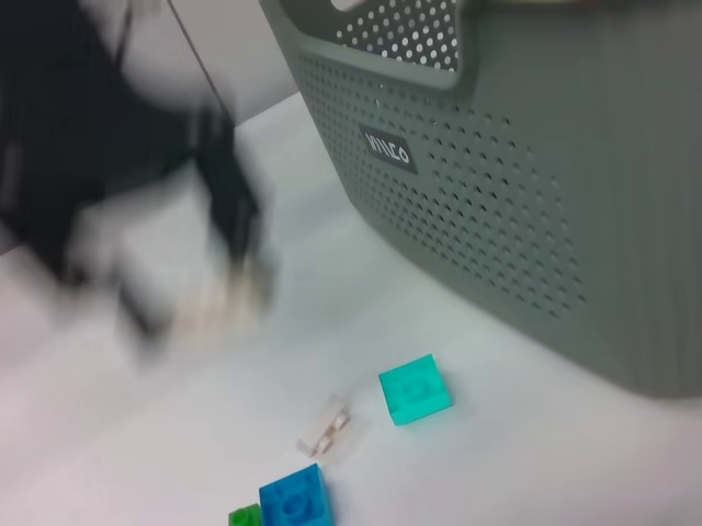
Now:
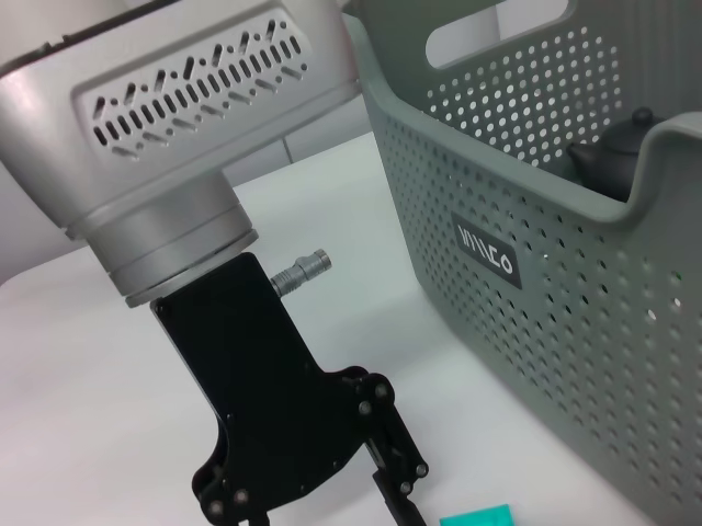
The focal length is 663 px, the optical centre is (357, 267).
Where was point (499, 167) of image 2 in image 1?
[381, 68]
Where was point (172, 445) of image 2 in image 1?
[153, 368]
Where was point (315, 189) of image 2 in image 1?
[256, 146]
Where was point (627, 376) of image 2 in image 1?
[498, 220]
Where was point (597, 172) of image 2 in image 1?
hidden
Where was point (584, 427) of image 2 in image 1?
[483, 281]
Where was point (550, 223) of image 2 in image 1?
[422, 107]
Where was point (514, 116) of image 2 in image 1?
[419, 49]
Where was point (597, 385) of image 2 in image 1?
[482, 237]
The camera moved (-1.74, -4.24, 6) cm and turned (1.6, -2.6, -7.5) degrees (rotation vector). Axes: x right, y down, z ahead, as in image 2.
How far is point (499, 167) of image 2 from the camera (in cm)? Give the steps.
In image 1: (381, 68)
Lens distortion: small
With the camera's turn undone = (381, 68) rotated by (-1.6, 2.6, 7.5) degrees = (435, 94)
Parallax in y = 94 - 167 = -73 px
Pixels from centre = 94 - 267 = -173 px
Depth = (focal length × move down - pixels from centre × move ahead) / parallax = (663 × (-4.24) - (-173) × 6) / (-73) = (-2811.12 - (-1038)) / (-73) = -1773.12 / (-73) = 24.3 cm
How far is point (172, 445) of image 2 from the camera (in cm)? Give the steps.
In image 1: (153, 368)
Lens distortion: small
With the camera's turn undone = (153, 368) rotated by (-1.6, 2.6, 7.5) degrees = (172, 360)
Parallax in y = 360 - 445 = -85 px
Pixels from centre = 360 - 267 = 93 px
Depth = (focal length × move down - pixels from centre × move ahead) / parallax = (663 × (-4.24) - 93 × 6) / (-85) = (-2811.12 - 558) / (-85) = -3369.12 / (-85) = 39.6 cm
